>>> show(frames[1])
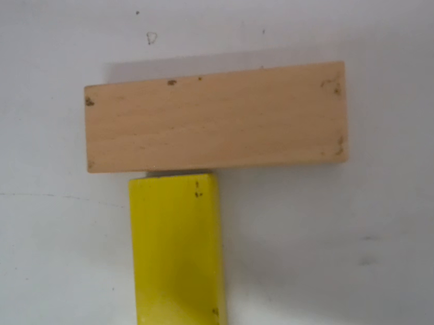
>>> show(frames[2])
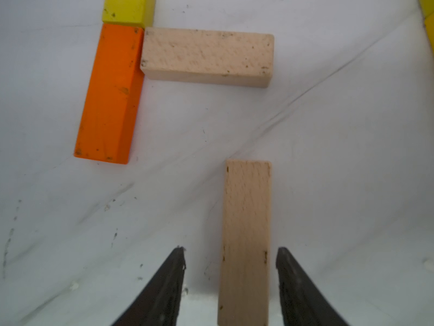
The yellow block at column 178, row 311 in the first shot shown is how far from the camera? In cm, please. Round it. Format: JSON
{"estimate_cm": 12}

